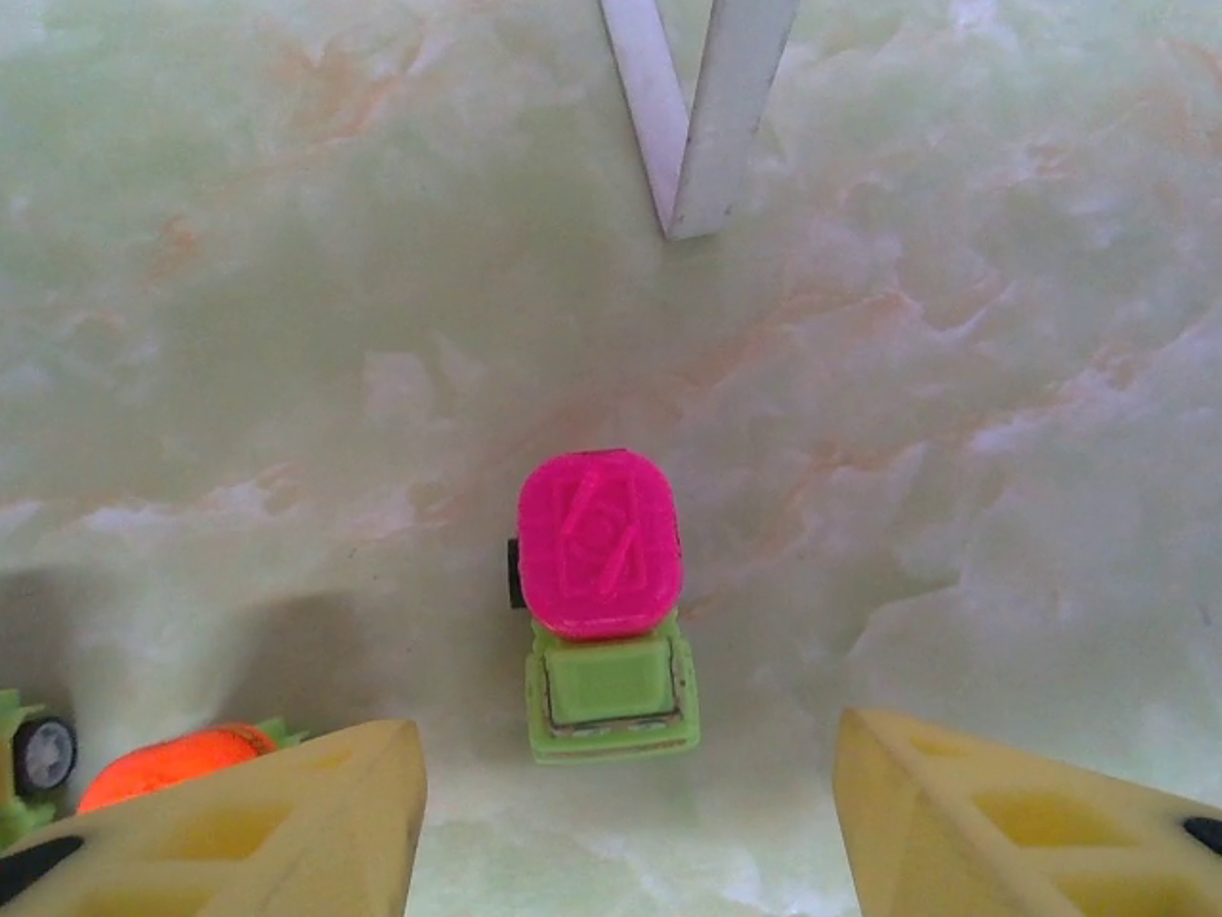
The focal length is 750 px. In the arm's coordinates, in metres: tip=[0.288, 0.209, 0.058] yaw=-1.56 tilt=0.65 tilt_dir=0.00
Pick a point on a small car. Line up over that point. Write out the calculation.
Small car: at (596, 553)
Going straight down, the gripper lands at: (629, 728)
Offset right in the image ≈ -0.005 m
Offset up in the image ≈ 0.026 m
Image right, in the arm's axes = (cos(yaw), sin(yaw)) = (cos(-1.56), sin(-1.56)) = (0.011, -1.000)
Image up, in the arm's axes = (-sin(yaw), cos(yaw)) = (1.000, 0.011)
Move = offset right × image right + offset up × image up = -0.005 × (0.011, -1.000) + 0.026 × (1.000, 0.011) = (0.026, 0.005) m
New position = tip + move = (0.288, 0.209) + (0.026, 0.005) = (0.314, 0.214) m
Distance to move = √(0.026² + 0.005²) = 0.026 m
Lined up already (within 0.02 m)? 0.026 ≥ 0.02, so no
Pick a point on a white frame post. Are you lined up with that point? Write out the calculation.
White frame post: at (694, 153)
Going straight down, the gripper lands at: (629, 728)
Offset right in the image ≈ 0.013 m
Offset up in the image ≈ 0.093 m
Image right, in the arm's axes = (cos(yaw), sin(yaw)) = (cos(-1.56), sin(-1.56)) = (0.011, -1.000)
Image up, in the arm's axes = (-sin(yaw), cos(yaw)) = (1.000, 0.011)
Move = offset right × image right + offset up × image up = 0.013 × (0.011, -1.000) + 0.093 × (1.000, 0.011) = (0.093, -0.012) m
New position = tip + move = (0.288, 0.209) + (0.093, -0.012) = (0.381, 0.197) m
Distance to move = √(0.093² + (-0.012)²) = 0.094 m
Lined up (within 0.02 m)? 0.094 ≥ 0.02, so no
